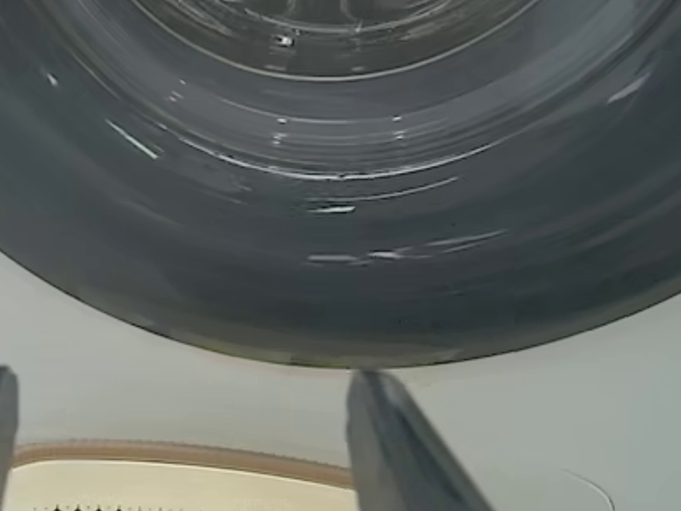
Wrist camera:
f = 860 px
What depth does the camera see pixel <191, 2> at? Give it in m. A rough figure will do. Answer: Roughly 0.39 m.
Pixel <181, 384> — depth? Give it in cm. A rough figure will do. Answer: Roughly 49 cm.
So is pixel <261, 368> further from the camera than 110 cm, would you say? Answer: Nope.
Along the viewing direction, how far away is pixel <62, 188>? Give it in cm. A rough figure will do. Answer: Roughly 38 cm.
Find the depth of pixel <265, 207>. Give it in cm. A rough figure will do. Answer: Roughly 39 cm.
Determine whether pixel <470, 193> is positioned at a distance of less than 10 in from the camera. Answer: Nope.
